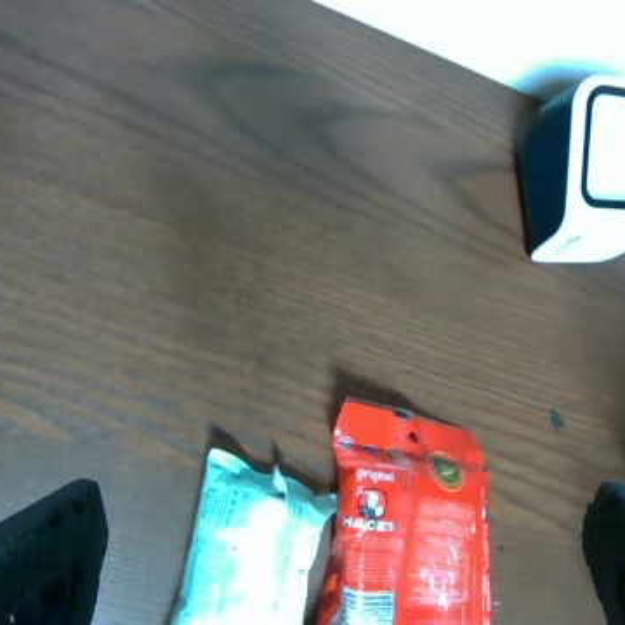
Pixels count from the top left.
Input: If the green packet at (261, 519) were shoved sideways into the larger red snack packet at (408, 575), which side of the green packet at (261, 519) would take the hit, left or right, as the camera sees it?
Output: Right.
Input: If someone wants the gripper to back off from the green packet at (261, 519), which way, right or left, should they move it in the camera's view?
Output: Right.
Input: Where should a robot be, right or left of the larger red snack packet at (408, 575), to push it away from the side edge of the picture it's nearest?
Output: Right.
